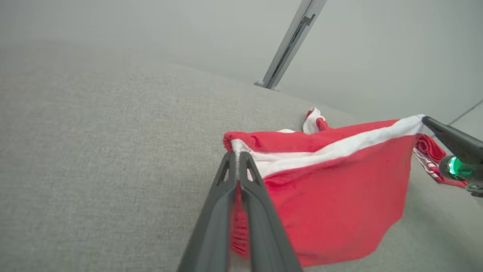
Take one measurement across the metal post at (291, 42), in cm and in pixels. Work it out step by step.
Physical size ≈ 6.5 cm
Opposite edges: (283, 38), (299, 47)
Size in the image = sqrt((299 - 283)^2 + (47 - 38)^2) = 18 px
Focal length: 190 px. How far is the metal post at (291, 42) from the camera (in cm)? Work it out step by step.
Depth = focal length * physical size / size in the image = 190 * 6.5 / 18 = 68.6 cm
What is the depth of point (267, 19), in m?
0.58
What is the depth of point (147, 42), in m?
0.59
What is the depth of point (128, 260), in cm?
13.3
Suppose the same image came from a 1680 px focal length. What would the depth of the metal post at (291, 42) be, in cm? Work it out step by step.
Depth = focal length * physical size / size in the image = 1680 * 6.5 / 18 = 606.7 cm
